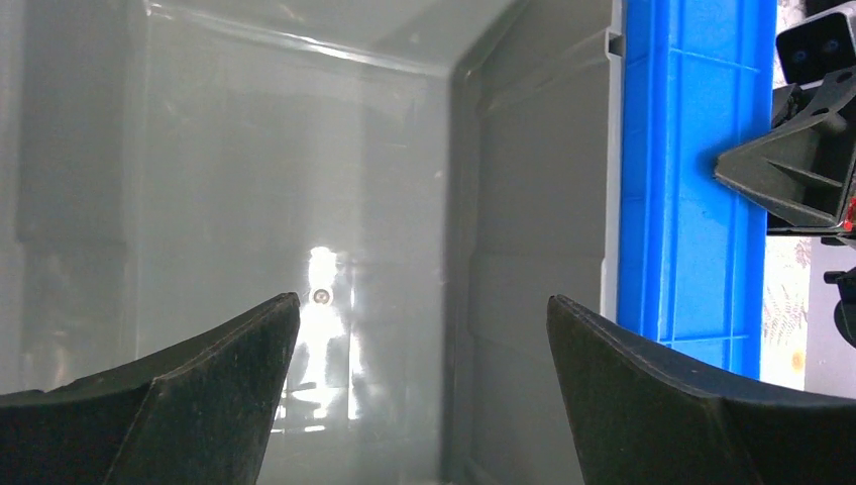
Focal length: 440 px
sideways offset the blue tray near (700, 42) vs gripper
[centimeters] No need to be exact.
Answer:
right 16
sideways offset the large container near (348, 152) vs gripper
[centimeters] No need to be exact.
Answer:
left 7
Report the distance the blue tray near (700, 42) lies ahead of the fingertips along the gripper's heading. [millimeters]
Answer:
174
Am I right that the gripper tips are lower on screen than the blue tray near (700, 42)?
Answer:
yes
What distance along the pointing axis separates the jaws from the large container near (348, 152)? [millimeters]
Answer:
209
